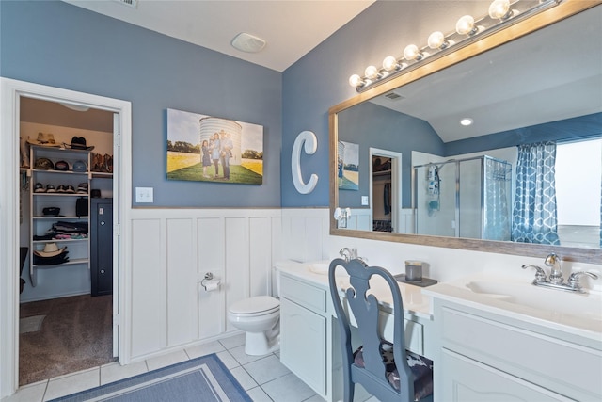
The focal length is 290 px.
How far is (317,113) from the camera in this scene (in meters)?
2.58

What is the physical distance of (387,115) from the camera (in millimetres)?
1998

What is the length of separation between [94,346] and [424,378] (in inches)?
105

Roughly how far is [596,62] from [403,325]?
129 cm

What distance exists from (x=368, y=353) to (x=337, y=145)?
1531 millimetres

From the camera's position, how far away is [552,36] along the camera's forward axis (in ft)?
4.07

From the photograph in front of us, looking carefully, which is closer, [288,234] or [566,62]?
[566,62]

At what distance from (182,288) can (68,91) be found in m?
1.70

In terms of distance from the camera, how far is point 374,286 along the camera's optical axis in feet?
5.30

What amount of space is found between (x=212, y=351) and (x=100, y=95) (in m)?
2.20

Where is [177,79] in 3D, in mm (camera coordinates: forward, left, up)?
(2496, 1067, 1047)

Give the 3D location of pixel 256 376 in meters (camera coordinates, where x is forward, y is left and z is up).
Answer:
(2.06, 0.32, -1.24)

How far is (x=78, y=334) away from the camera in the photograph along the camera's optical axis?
8.94 ft

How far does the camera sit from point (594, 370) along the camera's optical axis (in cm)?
78

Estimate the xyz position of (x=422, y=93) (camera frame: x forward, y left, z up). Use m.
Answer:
(1.78, -0.75, 0.66)

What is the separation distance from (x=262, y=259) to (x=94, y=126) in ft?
10.6

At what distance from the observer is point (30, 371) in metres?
2.11

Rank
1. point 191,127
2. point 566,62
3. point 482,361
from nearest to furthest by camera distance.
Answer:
point 482,361, point 566,62, point 191,127

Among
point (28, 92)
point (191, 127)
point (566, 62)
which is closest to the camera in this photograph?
point (566, 62)

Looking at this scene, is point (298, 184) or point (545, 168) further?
point (298, 184)

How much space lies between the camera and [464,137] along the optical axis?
5.23 feet

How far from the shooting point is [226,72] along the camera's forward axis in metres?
2.75

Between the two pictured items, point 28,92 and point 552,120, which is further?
point 28,92
